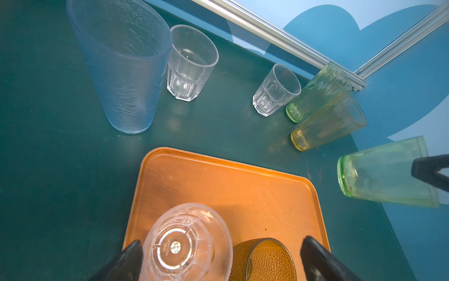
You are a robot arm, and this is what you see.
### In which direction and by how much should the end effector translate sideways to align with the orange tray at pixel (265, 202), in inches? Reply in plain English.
Measured sideways from the fingers, the position of the orange tray at pixel (265, 202) is 3.5 inches to the right.

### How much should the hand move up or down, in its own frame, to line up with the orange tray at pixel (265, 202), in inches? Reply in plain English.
The up/down move of the end effector in its own frame that lines it up with the orange tray at pixel (265, 202) is 5.0 inches down.

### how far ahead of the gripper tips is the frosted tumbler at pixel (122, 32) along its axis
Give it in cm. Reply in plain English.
The gripper's remaining advance to be level with the frosted tumbler at pixel (122, 32) is 15.7 centimetres.

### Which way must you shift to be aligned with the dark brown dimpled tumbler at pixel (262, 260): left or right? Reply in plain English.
Relative to my fingers, the dark brown dimpled tumbler at pixel (262, 260) is on my right.

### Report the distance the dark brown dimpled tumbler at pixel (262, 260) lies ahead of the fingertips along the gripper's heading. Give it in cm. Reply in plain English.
Along where the gripper points, the separation between its tips and the dark brown dimpled tumbler at pixel (262, 260) is 7.6 centimetres.

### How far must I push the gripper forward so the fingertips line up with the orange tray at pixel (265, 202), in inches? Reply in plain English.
The axial distance from the jaws to the orange tray at pixel (265, 202) is 6.8 inches.

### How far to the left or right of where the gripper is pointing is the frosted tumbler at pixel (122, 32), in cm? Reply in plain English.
The lateral offset of the frosted tumbler at pixel (122, 32) from the gripper fingertips is 10.9 centimetres to the left.

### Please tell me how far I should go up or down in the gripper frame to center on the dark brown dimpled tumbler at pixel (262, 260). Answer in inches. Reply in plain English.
The TCP, moving up or down in the tool frame to center on the dark brown dimpled tumbler at pixel (262, 260), needs to go 5.4 inches down.

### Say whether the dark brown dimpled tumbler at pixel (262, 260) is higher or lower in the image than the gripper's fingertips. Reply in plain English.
The dark brown dimpled tumbler at pixel (262, 260) is lower in the image.

